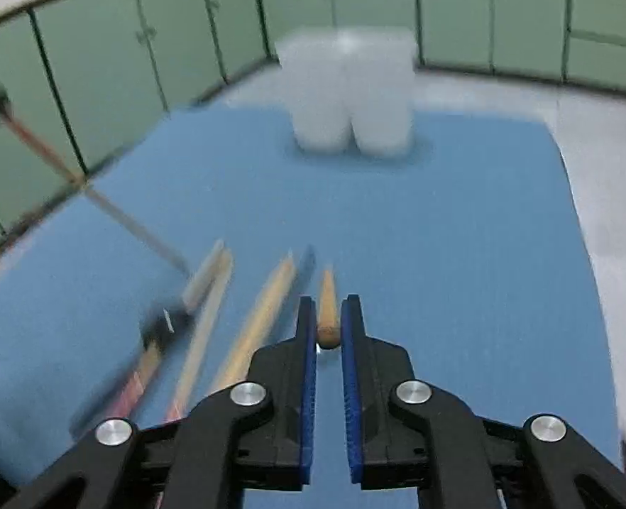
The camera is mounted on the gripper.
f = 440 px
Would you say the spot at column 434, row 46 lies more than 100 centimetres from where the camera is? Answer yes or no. Yes
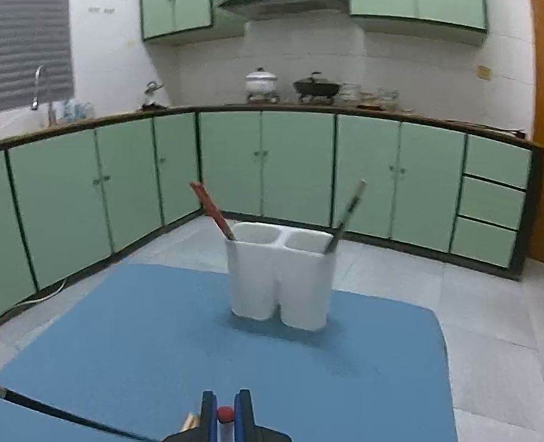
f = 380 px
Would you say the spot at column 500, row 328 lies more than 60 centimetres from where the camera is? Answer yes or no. Yes
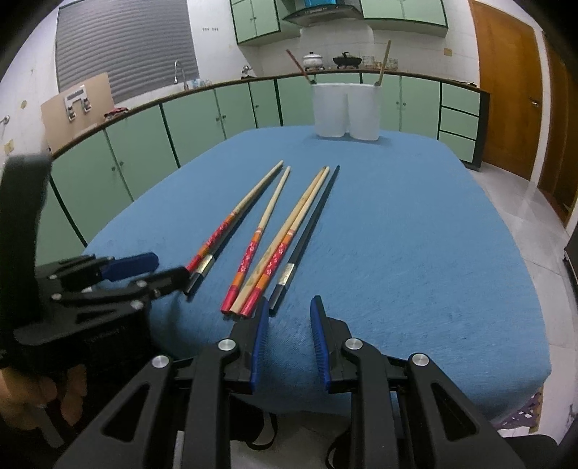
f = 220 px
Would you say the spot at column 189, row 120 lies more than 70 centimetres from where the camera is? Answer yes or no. Yes
